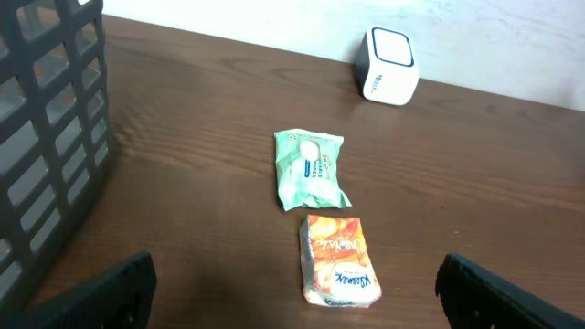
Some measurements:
Query: In which direction and by how much should the end effector translate sideways to align with the packet at pixel (x=307, y=150)? Give it in cm.
Result: Right by 1.4 centimeters
Query: Looking down the gripper's axis, how far ahead of the tips is the packet at pixel (x=307, y=150)? Give it in cm.
Result: Approx. 22.0 centimeters
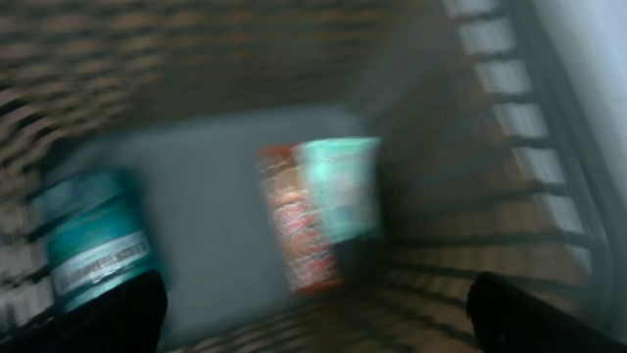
Query: In which direction and by how much should the end effector translate sideways to align with the red snack packet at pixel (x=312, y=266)? Give it in cm.
Result: Left by 0.4 centimeters
Query: Looking down the gripper's axis, how far ahead of the tips is the red snack packet? Give it in cm.
Result: Approx. 20.3 centimeters
